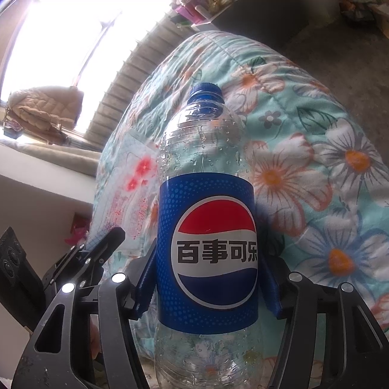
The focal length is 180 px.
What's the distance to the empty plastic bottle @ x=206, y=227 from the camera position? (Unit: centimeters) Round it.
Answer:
Its depth is about 9 cm.
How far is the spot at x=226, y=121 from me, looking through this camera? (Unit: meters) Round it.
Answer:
Depth: 0.12 m.
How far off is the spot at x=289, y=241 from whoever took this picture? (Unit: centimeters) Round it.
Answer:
I'd estimate 12 cm.
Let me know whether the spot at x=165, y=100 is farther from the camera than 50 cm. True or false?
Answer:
False.
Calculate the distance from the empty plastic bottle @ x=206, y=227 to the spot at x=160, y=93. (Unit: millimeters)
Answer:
Roughly 343 mm.
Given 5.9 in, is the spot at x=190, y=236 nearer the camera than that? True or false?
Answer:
True.
